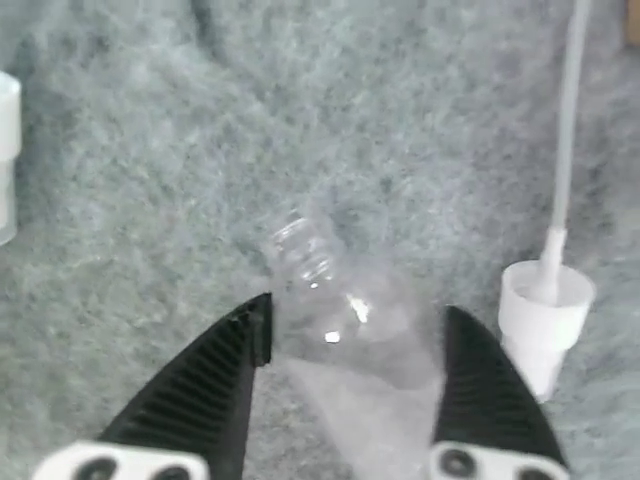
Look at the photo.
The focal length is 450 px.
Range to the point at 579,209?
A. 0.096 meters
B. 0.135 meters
B. 0.135 meters

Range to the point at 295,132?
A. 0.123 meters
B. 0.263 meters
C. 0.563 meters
A. 0.123 meters

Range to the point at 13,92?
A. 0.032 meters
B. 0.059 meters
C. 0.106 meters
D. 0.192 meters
C. 0.106 meters

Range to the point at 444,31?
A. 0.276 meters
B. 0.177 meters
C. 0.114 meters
C. 0.114 meters

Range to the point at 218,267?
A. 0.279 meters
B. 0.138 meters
B. 0.138 meters

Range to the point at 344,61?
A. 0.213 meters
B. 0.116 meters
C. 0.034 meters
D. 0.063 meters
B. 0.116 meters

